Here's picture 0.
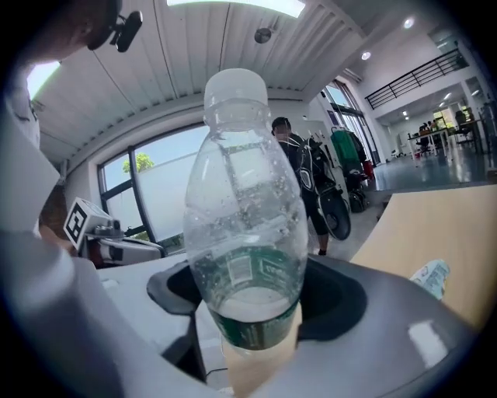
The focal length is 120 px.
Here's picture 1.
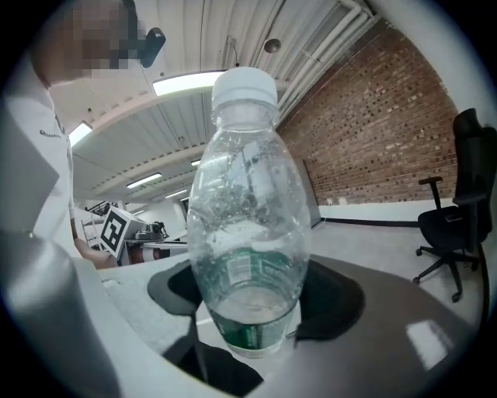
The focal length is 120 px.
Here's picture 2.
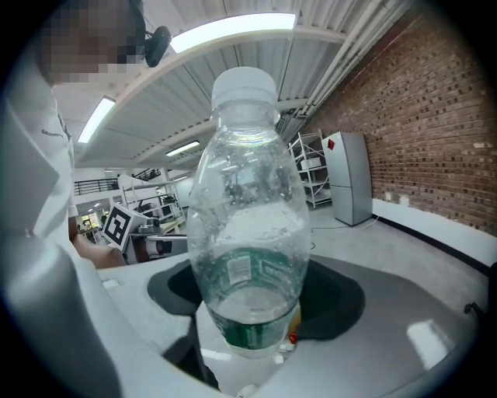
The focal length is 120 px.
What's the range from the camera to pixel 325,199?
2.79 m
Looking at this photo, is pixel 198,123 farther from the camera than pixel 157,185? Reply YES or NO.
NO
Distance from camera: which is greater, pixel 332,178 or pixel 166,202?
Pixel 166,202
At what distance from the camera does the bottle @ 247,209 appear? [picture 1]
0.06 m
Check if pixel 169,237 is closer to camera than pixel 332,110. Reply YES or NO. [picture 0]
YES
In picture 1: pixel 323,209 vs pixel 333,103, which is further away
Pixel 323,209
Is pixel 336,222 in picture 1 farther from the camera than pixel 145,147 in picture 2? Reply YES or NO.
NO
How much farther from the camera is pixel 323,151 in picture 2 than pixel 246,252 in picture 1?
2.53 m
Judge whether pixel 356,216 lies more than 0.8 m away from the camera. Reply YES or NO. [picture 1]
YES
